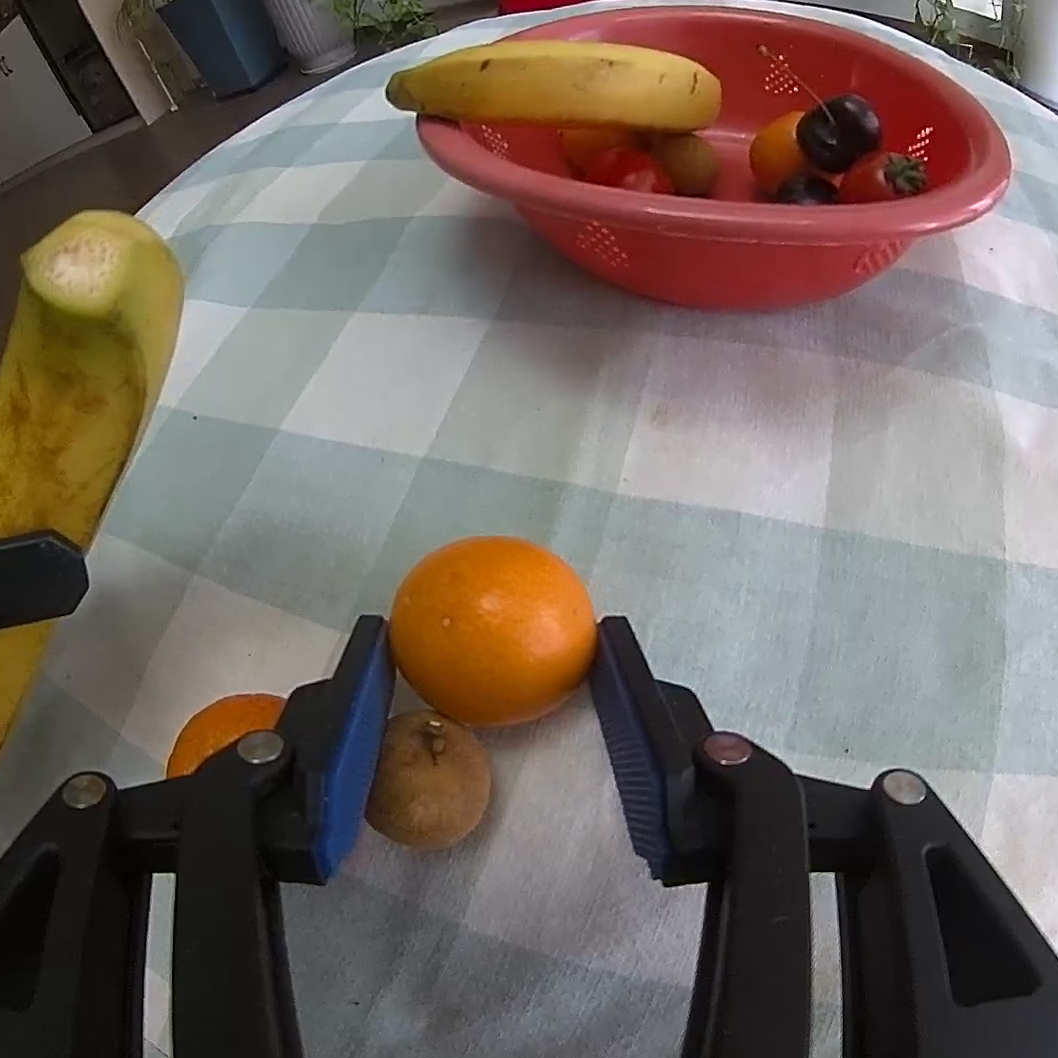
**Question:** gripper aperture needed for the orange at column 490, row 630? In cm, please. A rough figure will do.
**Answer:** I'd say 4 cm.

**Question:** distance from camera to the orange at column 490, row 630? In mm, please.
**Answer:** 101 mm, roughly.

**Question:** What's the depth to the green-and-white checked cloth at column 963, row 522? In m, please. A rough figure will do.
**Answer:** 0.12 m or so.

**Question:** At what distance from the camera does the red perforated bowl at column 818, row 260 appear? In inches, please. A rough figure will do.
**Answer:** About 5 in from the camera.

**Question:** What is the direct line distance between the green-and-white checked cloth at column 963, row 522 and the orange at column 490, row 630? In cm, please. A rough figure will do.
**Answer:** Roughly 12 cm.

